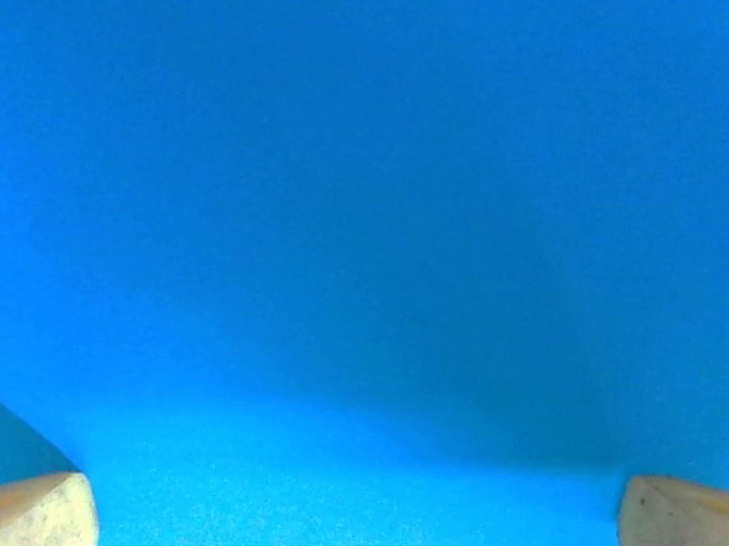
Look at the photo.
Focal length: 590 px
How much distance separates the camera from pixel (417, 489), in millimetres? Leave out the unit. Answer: 92
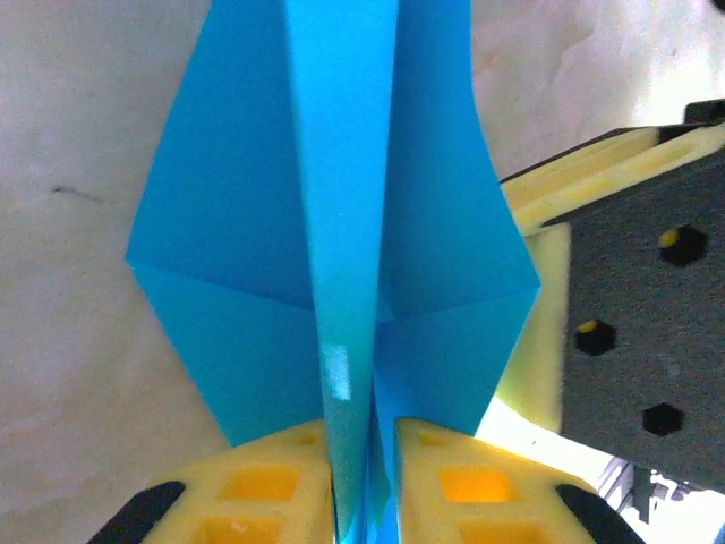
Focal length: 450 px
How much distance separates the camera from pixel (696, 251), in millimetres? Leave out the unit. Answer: 61
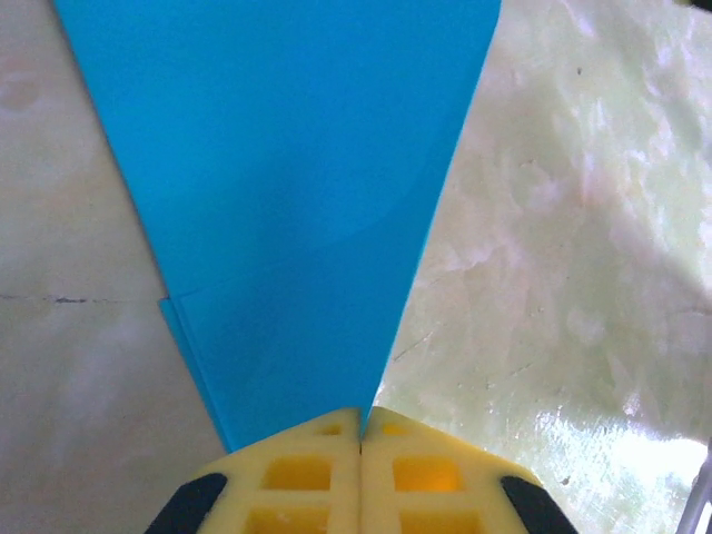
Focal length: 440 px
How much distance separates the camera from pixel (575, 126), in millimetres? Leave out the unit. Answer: 186
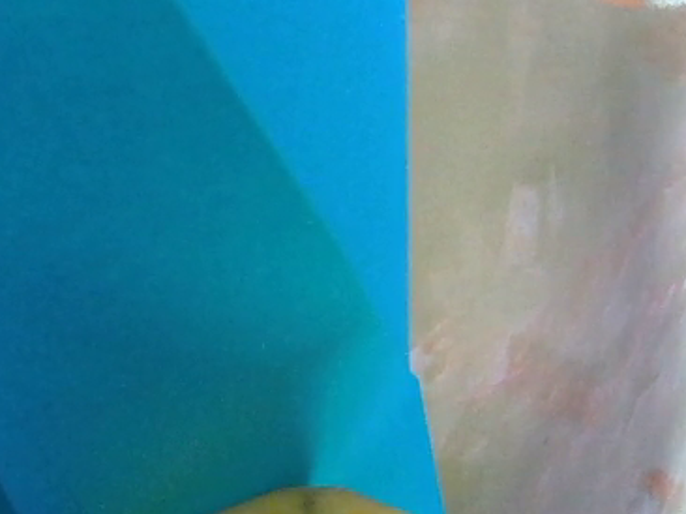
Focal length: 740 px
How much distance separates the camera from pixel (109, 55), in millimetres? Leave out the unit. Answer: 59
